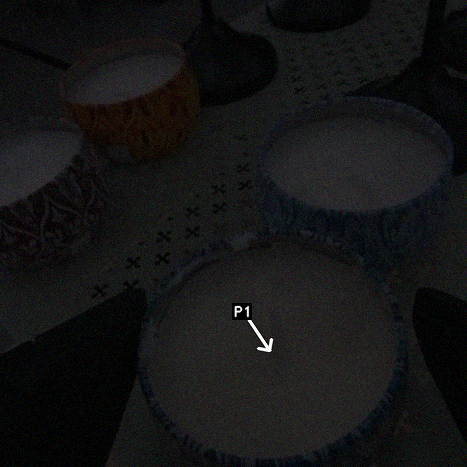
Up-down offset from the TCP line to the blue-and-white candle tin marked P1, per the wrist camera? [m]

Roughly 0.006 m down.

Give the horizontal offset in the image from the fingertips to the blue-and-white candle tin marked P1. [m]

Just about 0.004 m to the left.

